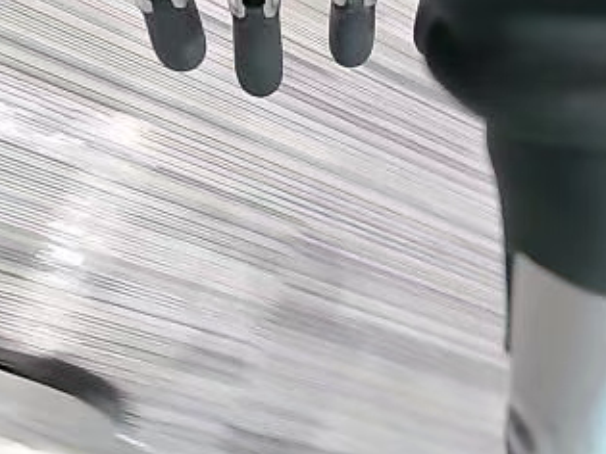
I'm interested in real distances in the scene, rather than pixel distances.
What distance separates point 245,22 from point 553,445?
13.1 cm

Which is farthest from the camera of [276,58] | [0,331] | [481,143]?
[481,143]

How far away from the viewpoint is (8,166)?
46.7 centimetres

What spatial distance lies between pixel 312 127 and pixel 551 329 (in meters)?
0.499

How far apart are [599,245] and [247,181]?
1.581 ft

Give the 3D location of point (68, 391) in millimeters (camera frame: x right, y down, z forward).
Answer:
(-185, 128, 479)

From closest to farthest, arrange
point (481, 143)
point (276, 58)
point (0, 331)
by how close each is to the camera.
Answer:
point (276, 58) → point (0, 331) → point (481, 143)

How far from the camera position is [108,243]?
493 millimetres

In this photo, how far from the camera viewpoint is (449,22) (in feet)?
0.197

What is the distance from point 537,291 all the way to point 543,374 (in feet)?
0.036

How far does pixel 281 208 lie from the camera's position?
1.785 feet

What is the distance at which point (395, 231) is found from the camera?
0.586m

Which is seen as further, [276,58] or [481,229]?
[481,229]

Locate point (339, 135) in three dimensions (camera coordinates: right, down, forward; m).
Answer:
(0.037, -0.092, 0.565)

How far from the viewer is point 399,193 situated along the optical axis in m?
0.588

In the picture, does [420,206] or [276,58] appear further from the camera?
[420,206]

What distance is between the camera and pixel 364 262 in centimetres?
57.4

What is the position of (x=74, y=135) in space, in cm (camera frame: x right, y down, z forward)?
(-19.2, -7.8, 48.2)

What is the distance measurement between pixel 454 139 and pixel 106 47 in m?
0.362

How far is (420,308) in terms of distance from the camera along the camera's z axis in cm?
59.7

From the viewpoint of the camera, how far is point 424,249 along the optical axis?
0.598 m

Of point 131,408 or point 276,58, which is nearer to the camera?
point 276,58

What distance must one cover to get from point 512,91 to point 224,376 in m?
0.497
